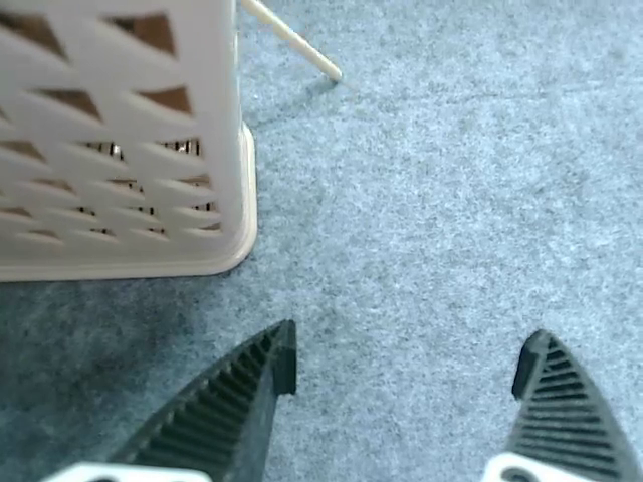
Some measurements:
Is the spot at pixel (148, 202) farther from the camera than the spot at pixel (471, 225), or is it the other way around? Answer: the spot at pixel (471, 225)
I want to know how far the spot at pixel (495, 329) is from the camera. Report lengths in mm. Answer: 179 millimetres
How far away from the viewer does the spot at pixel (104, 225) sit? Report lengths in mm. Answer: 130 millimetres
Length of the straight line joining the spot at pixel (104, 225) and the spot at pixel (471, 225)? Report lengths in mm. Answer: 141 millimetres
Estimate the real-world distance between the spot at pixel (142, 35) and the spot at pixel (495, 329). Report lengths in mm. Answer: 158 millimetres
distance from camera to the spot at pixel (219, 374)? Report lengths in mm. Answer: 89 millimetres
